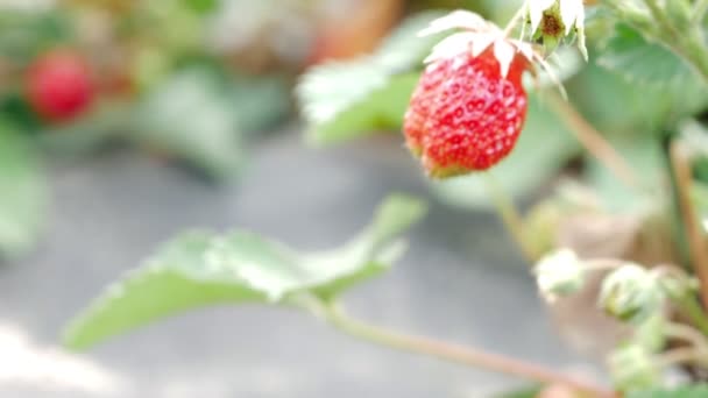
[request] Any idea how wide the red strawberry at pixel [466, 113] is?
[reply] About 1.1 inches across.
